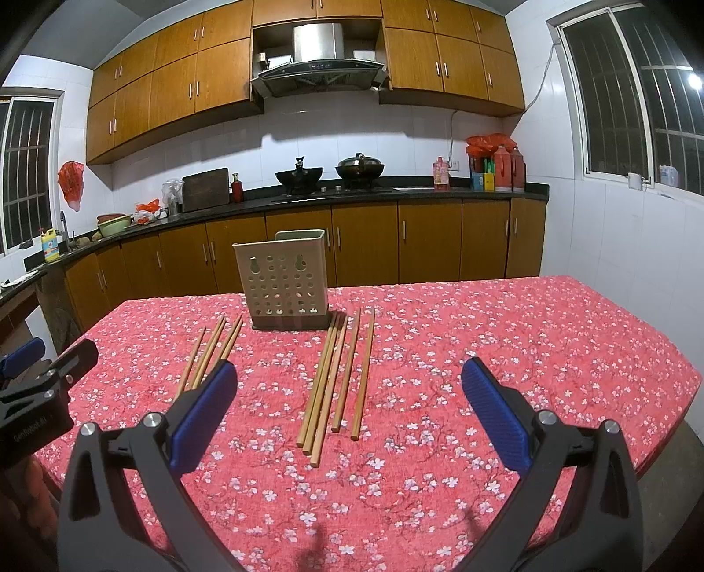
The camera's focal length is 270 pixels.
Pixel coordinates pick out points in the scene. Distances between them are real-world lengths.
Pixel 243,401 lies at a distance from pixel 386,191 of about 154.3 centimeters.
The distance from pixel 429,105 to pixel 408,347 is 209.6 centimeters.
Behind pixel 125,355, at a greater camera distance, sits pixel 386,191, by 125.9 centimeters.
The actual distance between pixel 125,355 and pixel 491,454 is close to 53.3 centimeters.
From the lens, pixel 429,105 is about 171.2 centimeters away.
